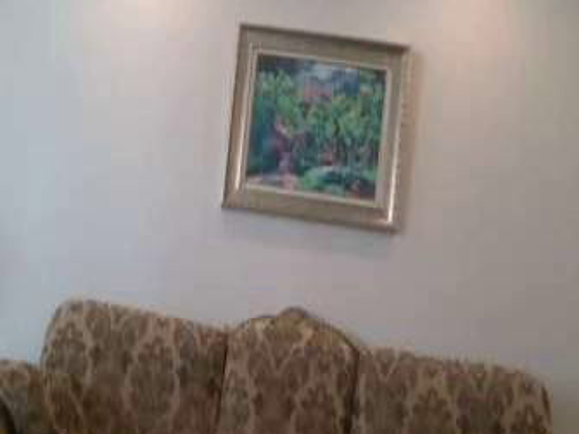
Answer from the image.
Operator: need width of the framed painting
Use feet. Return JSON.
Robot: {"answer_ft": 2.6}
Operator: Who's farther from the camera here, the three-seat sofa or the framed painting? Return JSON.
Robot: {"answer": "framed painting"}
